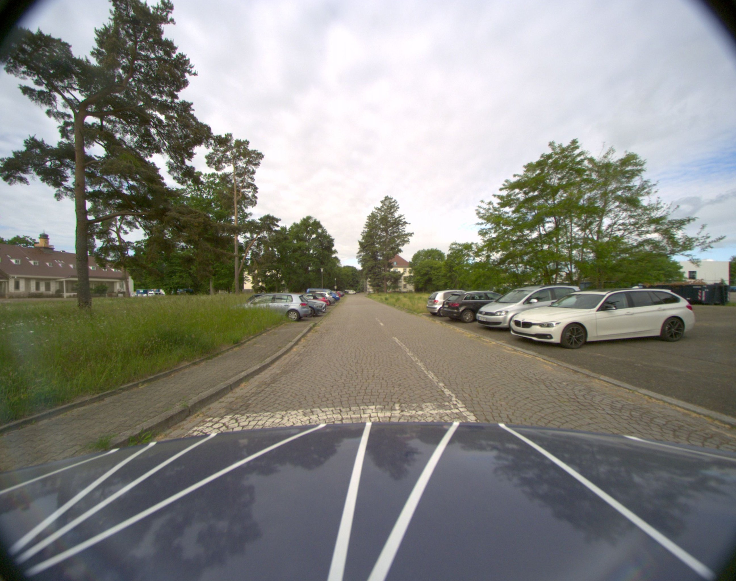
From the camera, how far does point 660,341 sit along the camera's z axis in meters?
6.66

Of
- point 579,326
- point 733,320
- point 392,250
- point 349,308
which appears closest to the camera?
point 579,326

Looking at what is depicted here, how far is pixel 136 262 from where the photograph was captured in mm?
13286

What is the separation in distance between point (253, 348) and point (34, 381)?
13.0 ft

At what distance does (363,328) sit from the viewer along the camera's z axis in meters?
11.3

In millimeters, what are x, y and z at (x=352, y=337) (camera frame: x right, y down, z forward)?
(-603, 1591, 9286)

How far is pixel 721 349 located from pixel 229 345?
1246cm

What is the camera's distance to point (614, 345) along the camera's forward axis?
7074 millimetres

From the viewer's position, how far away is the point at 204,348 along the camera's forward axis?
5645 mm

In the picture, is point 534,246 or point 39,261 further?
point 39,261

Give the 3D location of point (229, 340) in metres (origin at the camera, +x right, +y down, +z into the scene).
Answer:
(-3.84, 1.28, 7.06)

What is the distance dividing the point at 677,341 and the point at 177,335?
1216 cm

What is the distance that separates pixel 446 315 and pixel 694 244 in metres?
15.4

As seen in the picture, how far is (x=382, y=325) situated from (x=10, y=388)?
1039 centimetres

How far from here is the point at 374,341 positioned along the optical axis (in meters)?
8.49

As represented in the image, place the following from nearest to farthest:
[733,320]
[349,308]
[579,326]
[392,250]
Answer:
[579,326], [733,320], [349,308], [392,250]

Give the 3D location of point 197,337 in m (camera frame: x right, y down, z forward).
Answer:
(-3.97, 1.02, 5.95)

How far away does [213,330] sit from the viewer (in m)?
7.14

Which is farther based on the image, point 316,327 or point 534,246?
point 534,246

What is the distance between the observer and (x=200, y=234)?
13.6m

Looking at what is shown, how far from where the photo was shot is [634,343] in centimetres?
662

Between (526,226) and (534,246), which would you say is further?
(534,246)

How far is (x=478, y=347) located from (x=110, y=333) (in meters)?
9.00
